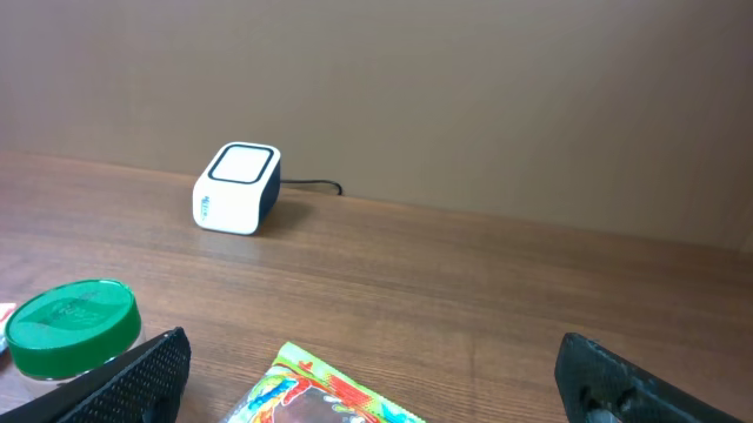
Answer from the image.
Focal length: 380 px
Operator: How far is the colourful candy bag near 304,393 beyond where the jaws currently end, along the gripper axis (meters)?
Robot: 0.105
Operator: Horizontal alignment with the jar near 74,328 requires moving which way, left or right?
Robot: left
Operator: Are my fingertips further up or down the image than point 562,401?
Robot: up
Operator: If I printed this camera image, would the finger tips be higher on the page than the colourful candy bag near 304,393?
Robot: yes
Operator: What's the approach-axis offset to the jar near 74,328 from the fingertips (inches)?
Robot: 3.9
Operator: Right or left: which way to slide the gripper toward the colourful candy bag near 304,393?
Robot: left
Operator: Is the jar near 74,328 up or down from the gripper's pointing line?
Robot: down
